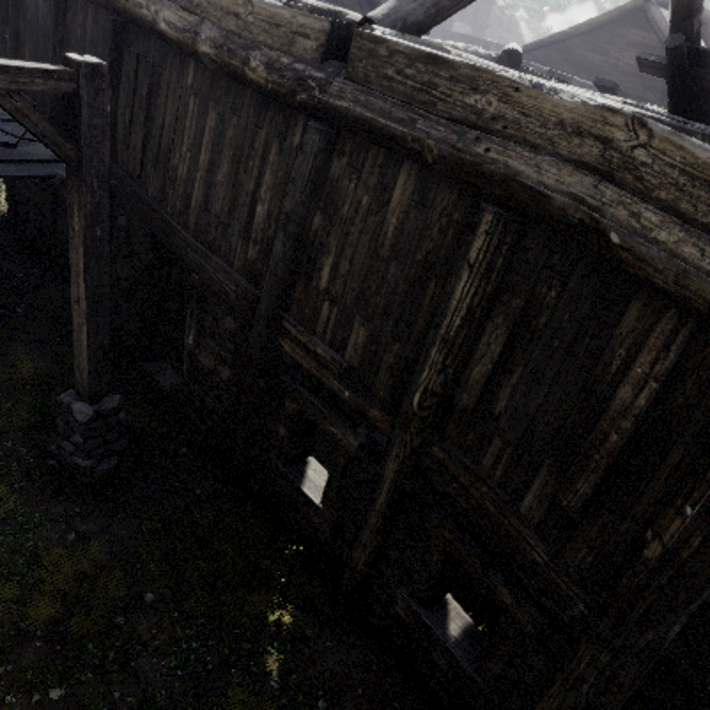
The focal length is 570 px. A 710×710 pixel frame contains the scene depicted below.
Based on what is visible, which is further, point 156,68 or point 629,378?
point 156,68

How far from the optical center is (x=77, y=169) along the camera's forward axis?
547cm

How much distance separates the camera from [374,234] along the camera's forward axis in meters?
5.64

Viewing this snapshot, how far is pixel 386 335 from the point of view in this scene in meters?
5.70

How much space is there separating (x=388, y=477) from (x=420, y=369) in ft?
4.02

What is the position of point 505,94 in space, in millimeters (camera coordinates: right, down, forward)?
(1121, -1925, 4536)

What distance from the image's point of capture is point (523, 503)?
4743 millimetres

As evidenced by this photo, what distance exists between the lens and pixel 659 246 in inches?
149

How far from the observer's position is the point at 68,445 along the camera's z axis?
22.5ft

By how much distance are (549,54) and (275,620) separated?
70.8ft

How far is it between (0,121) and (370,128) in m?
8.57

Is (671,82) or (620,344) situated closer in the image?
(620,344)

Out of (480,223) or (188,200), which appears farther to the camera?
(188,200)

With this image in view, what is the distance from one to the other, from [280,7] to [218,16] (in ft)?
3.96

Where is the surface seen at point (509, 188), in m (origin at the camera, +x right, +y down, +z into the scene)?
(1.16, -1.23, 4.50)

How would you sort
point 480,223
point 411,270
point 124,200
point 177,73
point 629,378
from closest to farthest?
point 629,378 → point 480,223 → point 411,270 → point 177,73 → point 124,200

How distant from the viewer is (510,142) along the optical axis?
4.54m

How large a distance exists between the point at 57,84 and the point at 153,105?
3601 mm

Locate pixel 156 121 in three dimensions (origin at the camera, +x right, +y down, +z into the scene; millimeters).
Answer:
(-2837, -3263, 8375)

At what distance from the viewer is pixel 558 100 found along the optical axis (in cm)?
426

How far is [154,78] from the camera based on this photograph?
827 centimetres

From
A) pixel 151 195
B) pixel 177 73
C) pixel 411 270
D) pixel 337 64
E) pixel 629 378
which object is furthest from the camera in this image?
pixel 151 195

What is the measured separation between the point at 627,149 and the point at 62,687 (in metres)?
6.38
